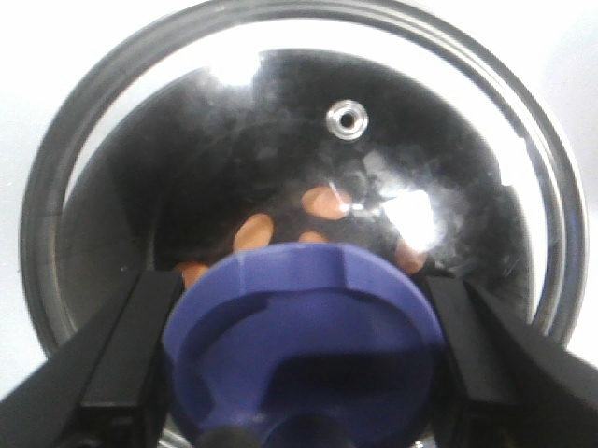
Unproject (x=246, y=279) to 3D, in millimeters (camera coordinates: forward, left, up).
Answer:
(69, 8, -11)

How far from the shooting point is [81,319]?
0.135 meters

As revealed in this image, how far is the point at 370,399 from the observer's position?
75 mm

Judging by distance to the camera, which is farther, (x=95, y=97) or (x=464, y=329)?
(x=95, y=97)

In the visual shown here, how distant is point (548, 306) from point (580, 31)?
18.9cm

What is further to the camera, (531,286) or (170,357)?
(531,286)

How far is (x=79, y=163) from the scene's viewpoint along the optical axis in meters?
0.135

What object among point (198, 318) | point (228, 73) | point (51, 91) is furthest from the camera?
point (51, 91)

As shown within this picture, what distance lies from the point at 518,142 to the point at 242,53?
0.096 meters

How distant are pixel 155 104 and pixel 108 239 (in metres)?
0.048

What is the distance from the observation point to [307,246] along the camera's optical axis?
6.9 cm

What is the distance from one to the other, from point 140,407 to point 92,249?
0.097m

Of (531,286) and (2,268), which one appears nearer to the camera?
(531,286)

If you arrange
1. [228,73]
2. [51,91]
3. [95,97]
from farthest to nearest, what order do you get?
[51,91]
[228,73]
[95,97]

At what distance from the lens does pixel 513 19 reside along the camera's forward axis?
0.256 m

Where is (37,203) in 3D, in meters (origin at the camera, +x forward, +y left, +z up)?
(0.128, 0.073, 0.000)

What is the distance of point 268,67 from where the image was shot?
158mm

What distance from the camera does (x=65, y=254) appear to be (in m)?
0.135

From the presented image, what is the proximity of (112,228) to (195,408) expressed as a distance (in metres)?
0.099

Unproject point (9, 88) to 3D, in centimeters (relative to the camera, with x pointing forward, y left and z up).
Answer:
(24.4, 15.3, 6.1)

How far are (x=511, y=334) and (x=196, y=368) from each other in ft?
0.161

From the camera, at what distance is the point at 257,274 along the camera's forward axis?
6.9cm

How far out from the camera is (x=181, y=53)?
0.140 m
